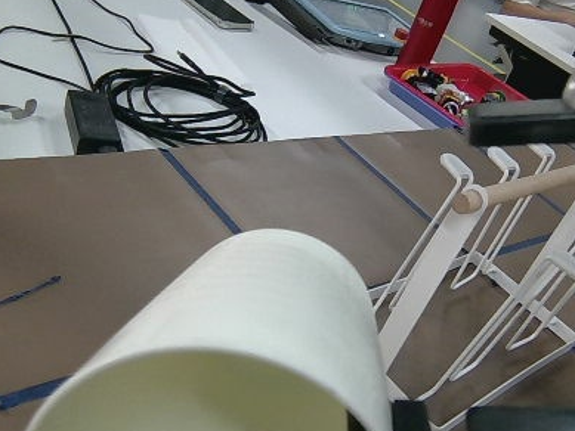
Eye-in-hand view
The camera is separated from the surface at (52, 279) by 50 centimetres.
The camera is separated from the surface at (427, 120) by 118 centimetres.
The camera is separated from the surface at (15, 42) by 94 centimetres.
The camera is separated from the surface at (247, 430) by 19 centimetres.
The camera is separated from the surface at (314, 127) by 102 centimetres.
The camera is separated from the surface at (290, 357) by 13 centimetres.
